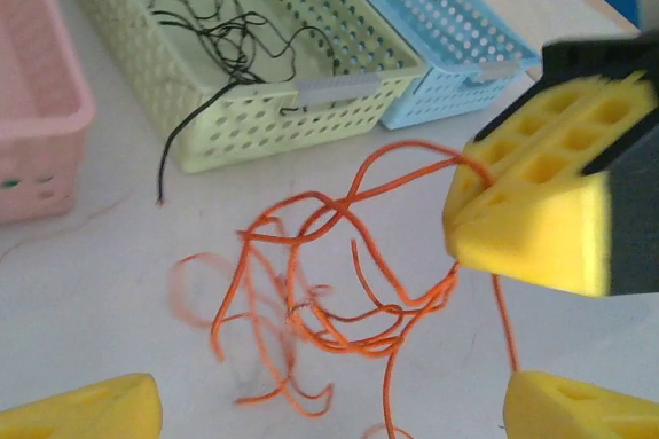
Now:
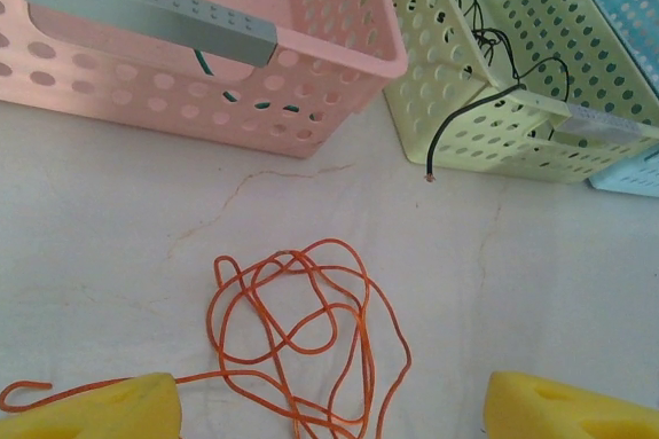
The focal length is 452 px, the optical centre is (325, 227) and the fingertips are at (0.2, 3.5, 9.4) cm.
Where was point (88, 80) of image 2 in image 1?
out of view
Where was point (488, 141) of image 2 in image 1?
[248, 132]
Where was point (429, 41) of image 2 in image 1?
[153, 60]
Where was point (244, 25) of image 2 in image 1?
out of view
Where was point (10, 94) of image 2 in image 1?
out of view
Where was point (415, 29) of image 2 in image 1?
[140, 49]
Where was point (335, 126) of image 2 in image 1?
[71, 178]
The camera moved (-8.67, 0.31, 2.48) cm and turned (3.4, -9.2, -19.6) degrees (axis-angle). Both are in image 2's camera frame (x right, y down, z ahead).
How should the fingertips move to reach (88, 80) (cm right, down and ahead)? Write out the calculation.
Same point in image 1: out of view, so can't triangulate
Estimated depth: about 18.2 cm
Right of the camera = (x - centre x) * depth / focal length = (88 - 325) * 18.2 / 452 = -9.5 cm
Down from the camera = (y - centre y) * depth / focal length = (80 - 227) * 18.2 / 452 = -5.9 cm
Offset = (right, down, depth) - fingertips = (-9.5, -5.9, 18.2) - (0.2, 3.5, 9.4) = (-9.7, -9.4, 8.8) cm
Between the fingers? no
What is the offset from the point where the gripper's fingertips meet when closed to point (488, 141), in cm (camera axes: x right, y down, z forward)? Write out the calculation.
Same point in image 1: (248, 132)
Lens distortion: small
Corrected for the turn = (248, 132) rotated by (-3.4, 9.2, 19.6) degrees = (351, 152)
Shift in x = 351 - 488 = -137 px
Pixels from centre = 351 - 325 = 26 px
Depth = (focal length * move right - pixels from centre * move ahead) / shift = (452 * (-8.67) - 26 * 2.48) / (-137) = (-3918.84 - 64.48) / (-137) = -3983.32 / (-137) = 29.1 cm
Right of the camera = (x - centre x) * depth / focal length = (488 - 325) * 29.1 / 452 = 10.5 cm
Down from the camera = (y - centre y) * depth / focal length = (141 - 227) * 29.1 / 452 = -5.5 cm
Offset = (right, down, depth) - fingertips = (10.5, -5.5, 29.1) - (0.2, 3.5, 9.4) = (10.3, -9.0, 19.7) cm
Between the fingers? no
